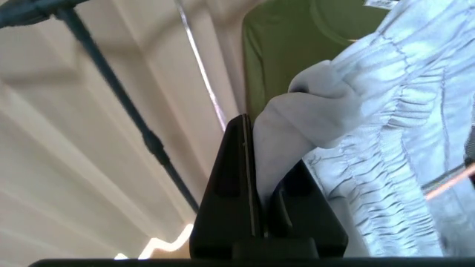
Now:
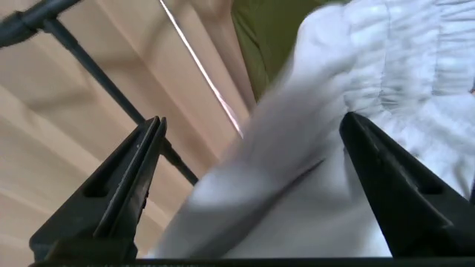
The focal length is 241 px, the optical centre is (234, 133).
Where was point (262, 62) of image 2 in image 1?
[261, 76]
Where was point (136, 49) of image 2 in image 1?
[137, 39]
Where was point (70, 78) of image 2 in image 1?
[58, 56]
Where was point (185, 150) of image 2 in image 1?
[168, 146]
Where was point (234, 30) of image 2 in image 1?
[240, 39]
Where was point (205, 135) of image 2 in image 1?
[190, 134]
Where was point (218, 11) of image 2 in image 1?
[229, 18]
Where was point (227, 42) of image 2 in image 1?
[231, 49]
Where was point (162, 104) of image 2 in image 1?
[153, 97]
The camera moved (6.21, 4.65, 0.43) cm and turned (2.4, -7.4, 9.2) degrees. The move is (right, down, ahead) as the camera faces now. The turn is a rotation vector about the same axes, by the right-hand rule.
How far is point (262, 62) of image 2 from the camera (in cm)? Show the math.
Same point in image 1: (261, 76)
Lens distortion: small
With the camera's turn undone = (261, 76) rotated by (-2.4, 7.4, -9.2) degrees = (284, 79)
Parallax in x = 284 - 262 = 22 px
Pixels from centre = 284 - 234 = 50 px
Depth = (focal length * move right - pixels from centre * move ahead) / parallax = (241 * 6.21 - 50 * 0.43) / 22 = (1496.61 - 21.5) / 22 = 1475.11 / 22 = 67.1 cm
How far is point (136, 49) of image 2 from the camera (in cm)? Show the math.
Same point in image 1: (137, 39)
Lens distortion: small
With the camera's turn undone = (137, 39) rotated by (-2.4, 7.4, -9.2) degrees = (161, 68)
Parallax in x = 161 - 136 = 25 px
Pixels from centre = 161 - 234 = -73 px
Depth = (focal length * move right - pixels from centre * move ahead) / parallax = (241 * 6.21 - (-73) * 0.43) / 25 = (1496.61 - (-31.39)) / 25 = 1528 / 25 = 61.1 cm
